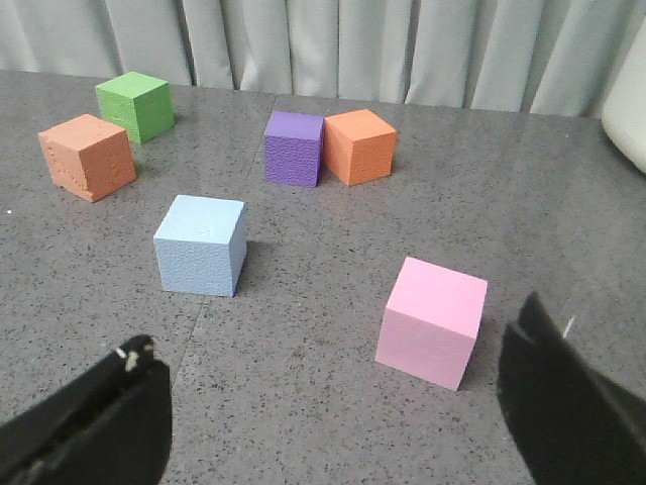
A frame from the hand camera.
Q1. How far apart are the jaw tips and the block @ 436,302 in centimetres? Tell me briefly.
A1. approx 24.3 centimeters

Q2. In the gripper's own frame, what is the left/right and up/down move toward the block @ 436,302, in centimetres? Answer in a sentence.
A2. The gripper should go 7.6 centimeters to the right and 9.7 centimeters down.

